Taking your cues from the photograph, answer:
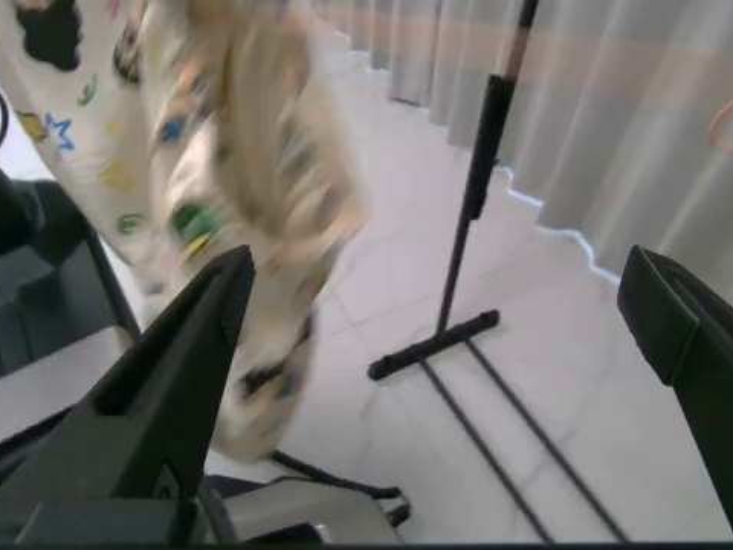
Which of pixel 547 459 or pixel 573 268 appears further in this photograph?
pixel 573 268

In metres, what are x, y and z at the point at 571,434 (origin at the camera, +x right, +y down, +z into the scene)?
(0.496, 0.386, 1.150)

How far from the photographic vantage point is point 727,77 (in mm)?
1001

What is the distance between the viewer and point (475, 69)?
5.608 feet

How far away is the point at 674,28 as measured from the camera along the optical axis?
107.7 cm

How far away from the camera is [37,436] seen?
13.33 inches

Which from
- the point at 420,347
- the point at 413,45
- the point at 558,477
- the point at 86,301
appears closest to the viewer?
the point at 86,301

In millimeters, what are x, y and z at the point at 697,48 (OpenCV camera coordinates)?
(739, -508, 1037)

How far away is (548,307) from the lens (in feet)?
4.628

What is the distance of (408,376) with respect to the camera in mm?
1243

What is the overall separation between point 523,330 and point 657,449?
0.436 meters

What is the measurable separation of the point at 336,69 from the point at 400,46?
1.331 ft

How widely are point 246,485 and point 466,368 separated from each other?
62.3 cm

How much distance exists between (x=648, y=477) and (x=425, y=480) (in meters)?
0.520

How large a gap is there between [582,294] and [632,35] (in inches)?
27.93

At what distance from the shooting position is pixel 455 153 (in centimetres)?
190.1

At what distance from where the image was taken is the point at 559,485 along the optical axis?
1066 millimetres

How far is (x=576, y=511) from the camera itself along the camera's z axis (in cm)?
102.6

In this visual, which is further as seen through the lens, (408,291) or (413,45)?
(413,45)

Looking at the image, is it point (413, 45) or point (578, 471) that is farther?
point (413, 45)

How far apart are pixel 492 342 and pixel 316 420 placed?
51.2 cm

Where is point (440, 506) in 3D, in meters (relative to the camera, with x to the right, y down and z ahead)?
(0.159, 0.494, 1.036)

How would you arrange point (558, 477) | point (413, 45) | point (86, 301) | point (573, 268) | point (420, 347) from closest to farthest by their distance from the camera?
1. point (86, 301)
2. point (558, 477)
3. point (420, 347)
4. point (573, 268)
5. point (413, 45)
